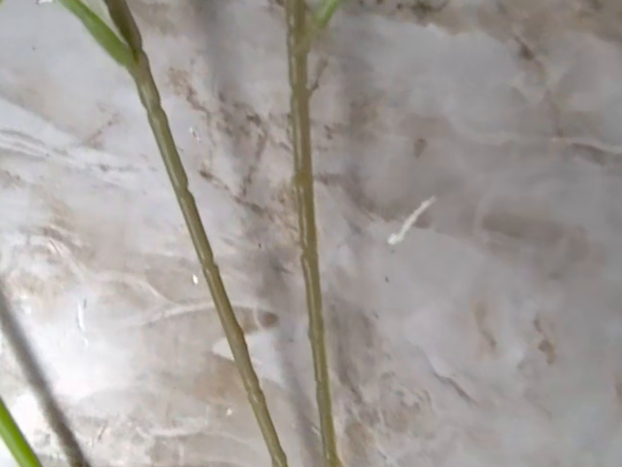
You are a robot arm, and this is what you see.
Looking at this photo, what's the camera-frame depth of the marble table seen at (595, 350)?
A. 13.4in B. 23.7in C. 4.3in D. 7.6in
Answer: D
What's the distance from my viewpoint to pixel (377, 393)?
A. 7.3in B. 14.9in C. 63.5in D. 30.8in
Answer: A
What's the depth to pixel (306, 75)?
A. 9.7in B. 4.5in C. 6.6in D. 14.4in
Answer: C
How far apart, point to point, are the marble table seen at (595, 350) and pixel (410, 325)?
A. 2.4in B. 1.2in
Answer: A
